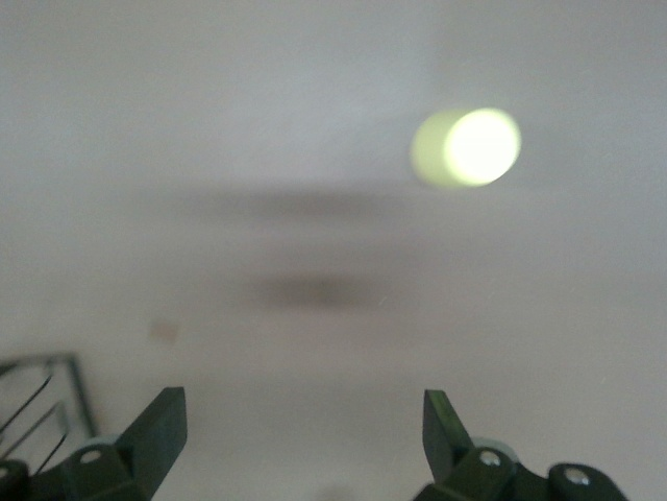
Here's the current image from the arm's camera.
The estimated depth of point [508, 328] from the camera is 43.6 cm.
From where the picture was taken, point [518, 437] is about 46.7 cm away.
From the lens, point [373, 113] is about 38.6 cm away.
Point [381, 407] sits 45.6 cm from the camera.
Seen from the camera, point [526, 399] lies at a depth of 45.6 cm.
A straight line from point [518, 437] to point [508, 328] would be 14.0 cm long.
